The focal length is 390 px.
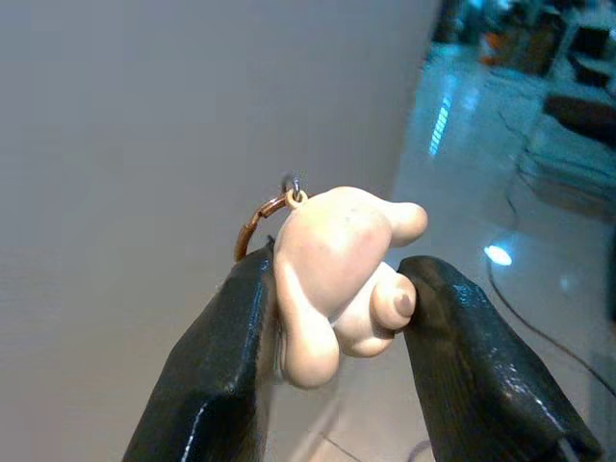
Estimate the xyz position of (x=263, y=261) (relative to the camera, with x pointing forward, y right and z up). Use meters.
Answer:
(0.088, -0.010, -0.007)

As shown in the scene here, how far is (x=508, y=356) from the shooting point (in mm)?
62

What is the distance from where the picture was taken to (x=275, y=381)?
0.270 feet

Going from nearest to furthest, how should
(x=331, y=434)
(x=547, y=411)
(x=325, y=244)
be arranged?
(x=547, y=411) → (x=325, y=244) → (x=331, y=434)

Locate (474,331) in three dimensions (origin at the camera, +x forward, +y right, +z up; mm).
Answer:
(67, 28, -17)

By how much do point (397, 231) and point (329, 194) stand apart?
0.019 meters

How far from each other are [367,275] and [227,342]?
0.119ft

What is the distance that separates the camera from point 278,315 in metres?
0.086

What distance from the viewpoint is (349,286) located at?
0.086m

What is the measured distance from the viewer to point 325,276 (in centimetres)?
8.4

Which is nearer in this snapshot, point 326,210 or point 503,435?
point 503,435

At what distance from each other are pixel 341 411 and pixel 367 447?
8.5cm

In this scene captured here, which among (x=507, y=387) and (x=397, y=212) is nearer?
(x=507, y=387)

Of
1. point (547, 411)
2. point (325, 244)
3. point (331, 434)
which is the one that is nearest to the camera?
point (547, 411)

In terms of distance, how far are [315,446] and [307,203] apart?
82.9 cm

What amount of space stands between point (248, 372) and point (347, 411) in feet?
2.851

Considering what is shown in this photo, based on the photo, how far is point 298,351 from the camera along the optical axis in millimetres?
81

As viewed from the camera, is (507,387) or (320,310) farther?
(320,310)

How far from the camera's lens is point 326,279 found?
8.4 centimetres

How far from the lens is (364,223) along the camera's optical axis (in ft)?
0.290

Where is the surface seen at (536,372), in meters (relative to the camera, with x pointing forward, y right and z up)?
(0.061, 0.036, -0.022)

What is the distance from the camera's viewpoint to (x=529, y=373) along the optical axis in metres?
0.060

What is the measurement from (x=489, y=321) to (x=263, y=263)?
0.047 meters
